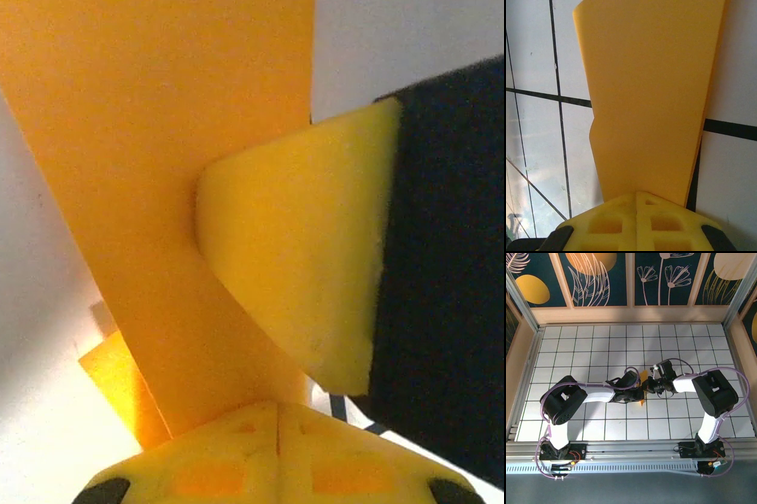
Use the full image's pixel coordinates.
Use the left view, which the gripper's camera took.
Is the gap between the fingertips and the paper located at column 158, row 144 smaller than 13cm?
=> Yes
